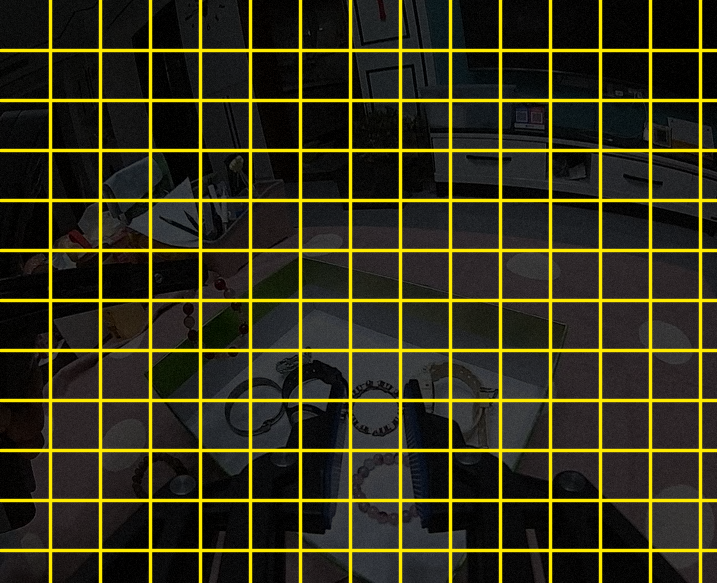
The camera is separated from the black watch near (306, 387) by 30.6 cm.
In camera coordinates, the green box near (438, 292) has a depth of 27.2 cm.
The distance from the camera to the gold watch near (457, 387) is 27.4 cm.
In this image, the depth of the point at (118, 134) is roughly 267.5 cm.
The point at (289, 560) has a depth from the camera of 17.5 cm.
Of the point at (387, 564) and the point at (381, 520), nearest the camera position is the point at (387, 564).
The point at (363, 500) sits 20.4 cm from the camera.
